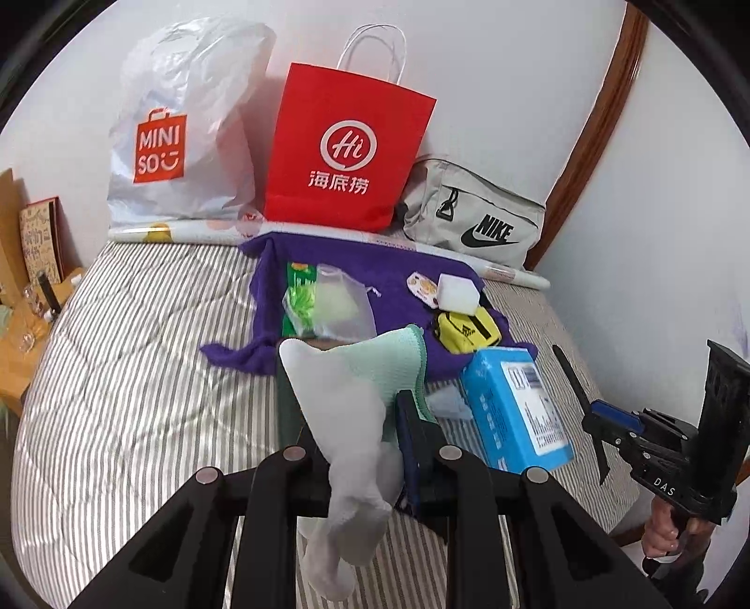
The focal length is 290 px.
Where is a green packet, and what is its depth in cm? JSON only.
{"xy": [300, 276], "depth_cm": 36.5}
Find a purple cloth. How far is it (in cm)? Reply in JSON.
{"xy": [381, 267], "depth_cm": 43.1}
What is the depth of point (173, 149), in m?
0.25
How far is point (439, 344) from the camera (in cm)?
36.5
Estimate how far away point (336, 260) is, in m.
0.41
